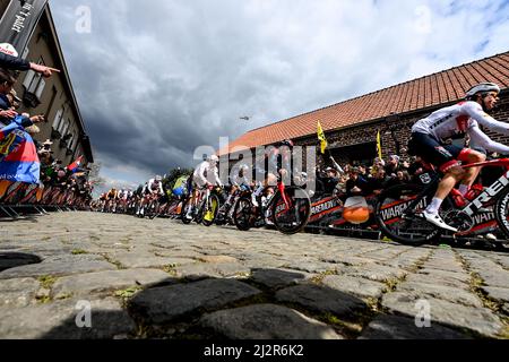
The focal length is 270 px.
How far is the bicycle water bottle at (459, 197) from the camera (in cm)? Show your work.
Endpoints: (452, 189), (463, 206)
Actual span: about 31.3 cm
Apparent span = sqrt((463 - 452)^2 + (206 - 189)^2) = 20 px
Depth = focal length * actual span / apparent span = 270 * 31.3 / 20 = 422.6 cm
